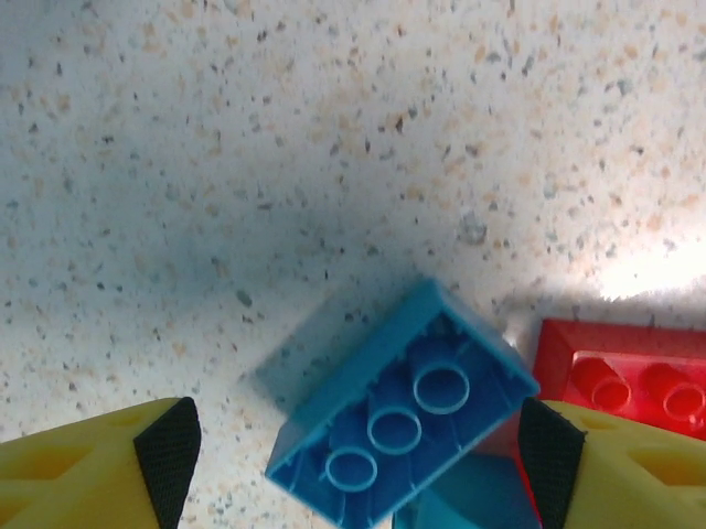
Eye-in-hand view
Copying the photo's arrangement of the red brick @ (x=623, y=375) and the upside-down light blue brick @ (x=403, y=413) onto a shelf, which side would the upside-down light blue brick @ (x=403, y=413) occupy, left or right?
Left
In which direction, leftward or rightward from the camera, would a sideways sweep of the red brick @ (x=623, y=375) bring it into contact with the upside-down light blue brick @ (x=403, y=413)?
Leftward
